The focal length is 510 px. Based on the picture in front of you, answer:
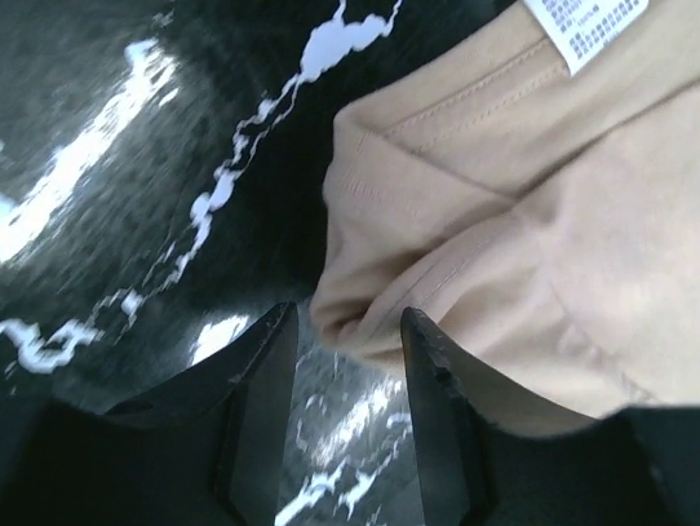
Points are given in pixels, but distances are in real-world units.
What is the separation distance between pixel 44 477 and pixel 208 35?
0.404 ft

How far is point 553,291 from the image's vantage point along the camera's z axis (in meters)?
0.170

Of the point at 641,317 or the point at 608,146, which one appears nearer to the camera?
the point at 608,146

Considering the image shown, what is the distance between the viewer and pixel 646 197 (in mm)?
168

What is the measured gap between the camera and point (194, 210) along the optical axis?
14.8 centimetres

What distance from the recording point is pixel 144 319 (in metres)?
0.157

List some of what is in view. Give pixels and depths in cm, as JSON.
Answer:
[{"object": "white care label", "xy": [584, 1], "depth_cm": 14.0}, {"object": "tan shirt", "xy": [586, 202], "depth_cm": 16.2}]

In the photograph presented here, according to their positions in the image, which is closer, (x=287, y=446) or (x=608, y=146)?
(x=608, y=146)

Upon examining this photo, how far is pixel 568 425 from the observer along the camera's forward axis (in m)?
0.065

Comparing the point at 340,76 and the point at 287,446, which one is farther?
the point at 287,446

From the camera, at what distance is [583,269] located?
0.170 meters

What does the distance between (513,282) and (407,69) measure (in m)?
0.074

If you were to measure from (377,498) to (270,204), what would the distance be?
12.7 cm

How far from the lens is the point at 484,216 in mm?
157

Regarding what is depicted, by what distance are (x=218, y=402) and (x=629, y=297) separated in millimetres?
159

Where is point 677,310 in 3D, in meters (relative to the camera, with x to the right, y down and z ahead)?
(0.125, 0.018, 0.190)

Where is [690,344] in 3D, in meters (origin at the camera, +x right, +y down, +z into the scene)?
(0.136, 0.033, 0.198)

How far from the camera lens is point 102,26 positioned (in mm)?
128
